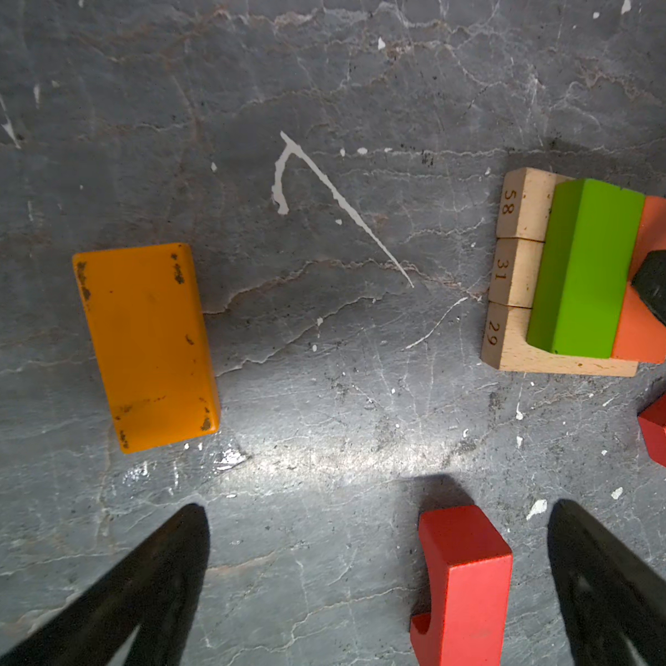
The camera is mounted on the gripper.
1. Suppose the picture is reflected across a vertical line. Would the orange-red block @ (456, 636) then sit to the left or right of the green block @ (593, 223)?
right
2. Which has less clearance from the photo's bottom edge, the orange-red block @ (456, 636) or the green block @ (593, 223)?
the orange-red block
3. Pick the item nearer the photo's left edge: the green block @ (593, 223) or the orange-red block @ (456, 636)?
the orange-red block
